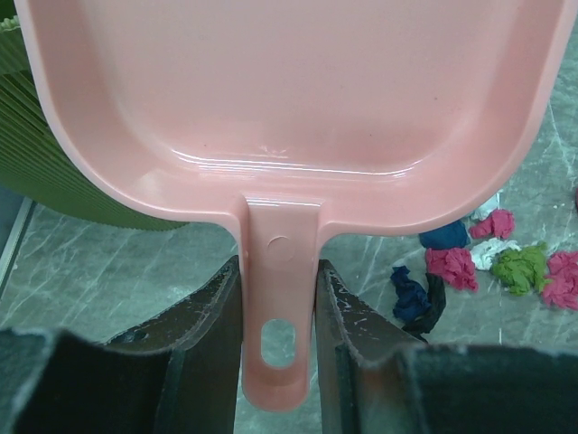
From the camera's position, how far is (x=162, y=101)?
132mm

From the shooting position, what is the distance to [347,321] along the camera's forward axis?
8.6 centimetres

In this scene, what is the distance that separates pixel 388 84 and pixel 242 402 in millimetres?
336

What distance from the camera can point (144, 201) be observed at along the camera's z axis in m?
0.122

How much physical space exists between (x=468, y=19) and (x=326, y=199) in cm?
6.7

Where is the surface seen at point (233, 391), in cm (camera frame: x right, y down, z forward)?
(-1.6, 4.9, 11.0)

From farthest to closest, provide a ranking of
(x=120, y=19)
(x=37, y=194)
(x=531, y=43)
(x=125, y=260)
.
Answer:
1. (x=125, y=260)
2. (x=37, y=194)
3. (x=120, y=19)
4. (x=531, y=43)

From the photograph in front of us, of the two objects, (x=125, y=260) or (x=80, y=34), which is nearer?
(x=80, y=34)

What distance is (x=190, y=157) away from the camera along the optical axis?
0.140 meters

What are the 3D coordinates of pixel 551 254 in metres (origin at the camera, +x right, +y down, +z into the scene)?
(0.294, 0.042, 0.425)

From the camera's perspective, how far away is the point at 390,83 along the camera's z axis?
12.2 cm

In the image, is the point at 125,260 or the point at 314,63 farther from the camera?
the point at 125,260

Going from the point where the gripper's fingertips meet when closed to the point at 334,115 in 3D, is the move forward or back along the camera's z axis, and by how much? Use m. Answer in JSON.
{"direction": "back", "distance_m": 0.020}

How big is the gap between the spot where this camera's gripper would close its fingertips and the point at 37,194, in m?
0.282

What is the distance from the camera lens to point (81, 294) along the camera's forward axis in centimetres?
39.2

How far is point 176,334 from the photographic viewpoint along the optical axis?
7.8 cm

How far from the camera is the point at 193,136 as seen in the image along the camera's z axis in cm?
13.8

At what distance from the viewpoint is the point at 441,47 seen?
4.55 inches

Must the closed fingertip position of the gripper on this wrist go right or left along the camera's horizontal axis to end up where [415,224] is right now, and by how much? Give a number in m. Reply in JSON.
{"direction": "right", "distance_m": 0.040}

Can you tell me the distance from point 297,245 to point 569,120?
517 millimetres

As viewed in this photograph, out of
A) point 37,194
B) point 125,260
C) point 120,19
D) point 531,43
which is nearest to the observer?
point 531,43

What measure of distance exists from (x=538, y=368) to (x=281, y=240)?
9.9 cm

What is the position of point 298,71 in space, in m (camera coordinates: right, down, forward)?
(0.003, -0.046, 0.125)

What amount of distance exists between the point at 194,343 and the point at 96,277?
1.228ft

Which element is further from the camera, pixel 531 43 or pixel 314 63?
pixel 314 63

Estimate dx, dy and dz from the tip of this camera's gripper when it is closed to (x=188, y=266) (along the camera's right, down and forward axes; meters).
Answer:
(-0.102, 0.032, 0.256)
